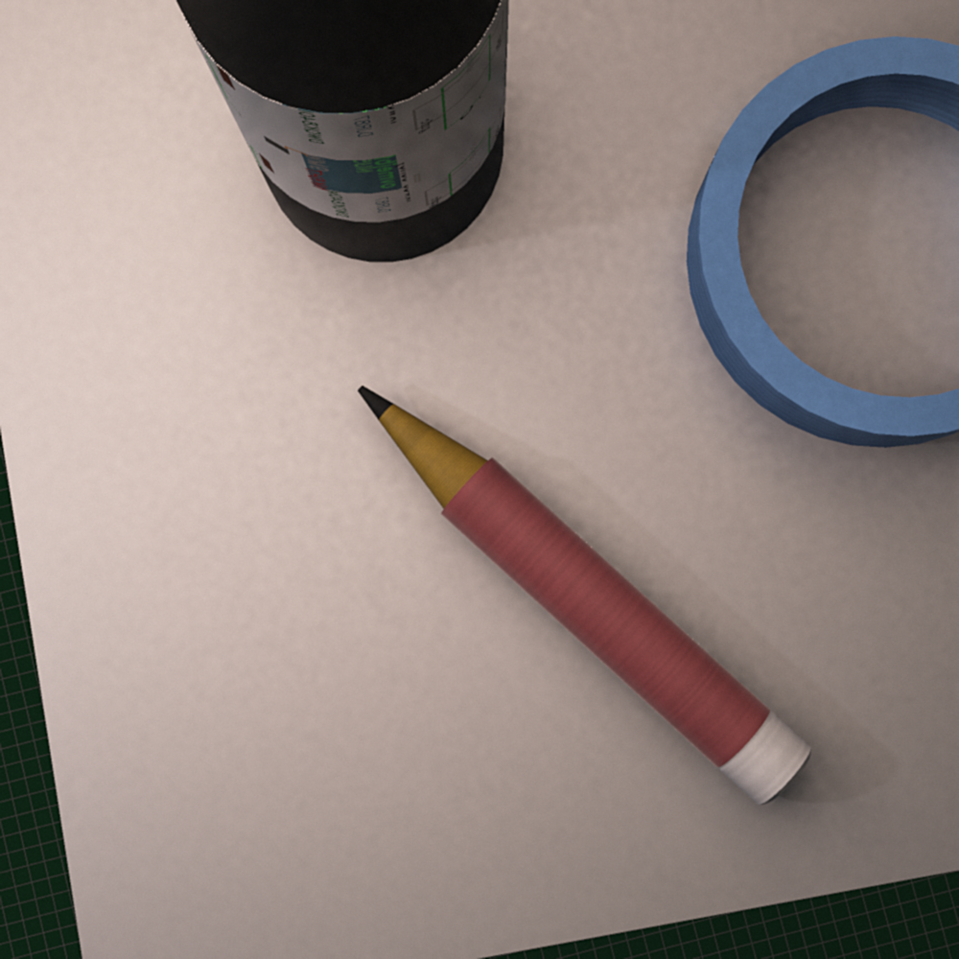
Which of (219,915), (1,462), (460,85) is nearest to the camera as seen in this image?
(460,85)

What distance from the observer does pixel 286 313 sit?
0.394m

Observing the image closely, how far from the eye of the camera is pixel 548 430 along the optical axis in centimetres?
39.1

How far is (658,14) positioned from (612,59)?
0.054 feet

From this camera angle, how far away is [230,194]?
0.396 metres

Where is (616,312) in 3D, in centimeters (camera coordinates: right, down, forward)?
(3.3, -4.1, 39.3)

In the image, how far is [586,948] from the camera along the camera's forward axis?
5.304 ft

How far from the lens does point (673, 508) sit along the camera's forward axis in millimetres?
389

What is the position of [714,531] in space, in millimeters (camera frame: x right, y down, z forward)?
(57, 13, 388)

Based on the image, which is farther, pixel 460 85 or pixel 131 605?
pixel 131 605

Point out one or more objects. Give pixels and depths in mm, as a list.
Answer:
- marker (601, 608): 368 mm

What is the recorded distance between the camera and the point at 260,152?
1.087 feet

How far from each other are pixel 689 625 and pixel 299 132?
0.158 meters

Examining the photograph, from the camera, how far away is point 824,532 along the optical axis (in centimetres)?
38.8

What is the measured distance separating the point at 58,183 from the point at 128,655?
117 mm

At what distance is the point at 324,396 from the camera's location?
15.42 inches

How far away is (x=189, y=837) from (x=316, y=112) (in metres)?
0.185

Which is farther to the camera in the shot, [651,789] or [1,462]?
[1,462]
